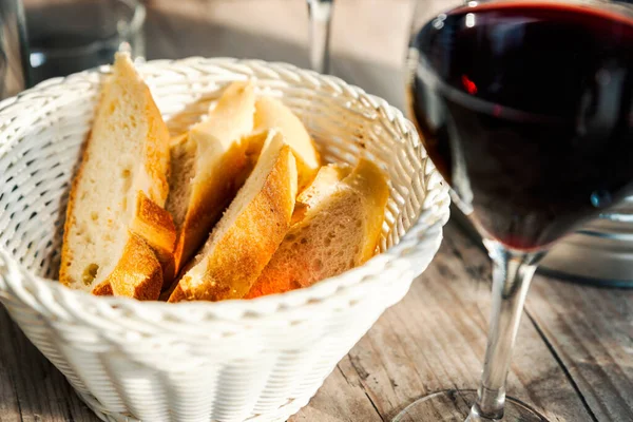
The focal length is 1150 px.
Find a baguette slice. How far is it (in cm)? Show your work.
Location: (120, 195)
Opposite edges: (112, 292), (129, 58)
Size in pixels = sqrt((129 - 112)^2 + (292 - 58)^2) = 235 px
Real size: about 10.5 cm
Distance from the camera = focal length * real size / size in pixels = 1150 * 10.5 / 235 = 51.4 cm
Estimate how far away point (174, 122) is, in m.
0.576
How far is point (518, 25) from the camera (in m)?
0.415
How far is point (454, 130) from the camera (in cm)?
39.2
